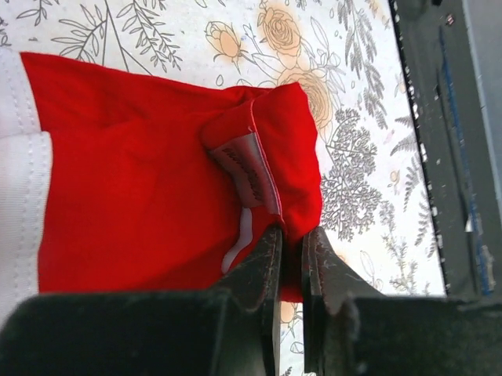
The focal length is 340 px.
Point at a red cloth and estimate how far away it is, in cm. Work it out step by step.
Location: (142, 219)
Opposite edges: (52, 172), (317, 165)
Span in the image = sqrt((317 - 52)**2 + (172 - 165)**2) = 265 px
Actual span ~ 9.5 cm
Distance from the camera = focal length * actual span / span in the image = 340 * 9.5 / 265 = 12.2 cm
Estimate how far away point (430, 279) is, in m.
0.266
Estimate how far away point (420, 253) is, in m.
0.260
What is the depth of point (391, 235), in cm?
23.9
